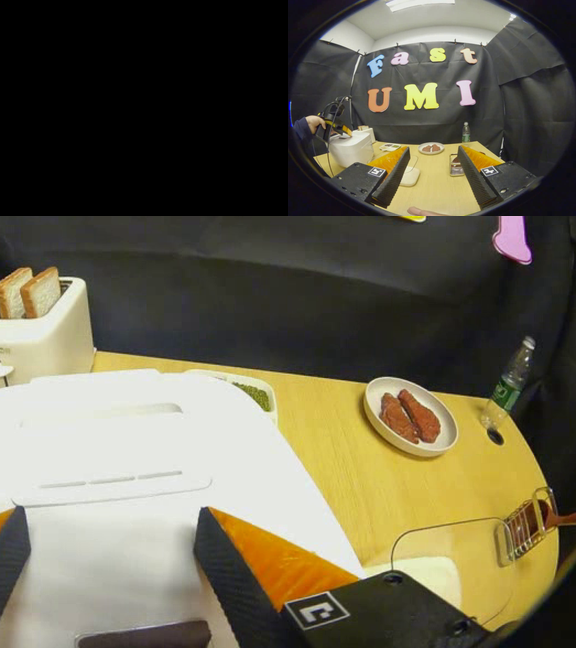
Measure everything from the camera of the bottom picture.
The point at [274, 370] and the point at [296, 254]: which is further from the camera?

the point at [274, 370]

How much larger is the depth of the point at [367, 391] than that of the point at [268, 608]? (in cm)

50.2 centimetres

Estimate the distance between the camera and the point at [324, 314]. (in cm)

68.7 centimetres

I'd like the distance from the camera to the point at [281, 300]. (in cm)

63.9 centimetres

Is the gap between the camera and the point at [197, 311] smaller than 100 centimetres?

yes

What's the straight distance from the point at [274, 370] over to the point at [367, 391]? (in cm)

24.0 centimetres

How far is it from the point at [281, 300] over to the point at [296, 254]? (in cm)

10.7 centimetres

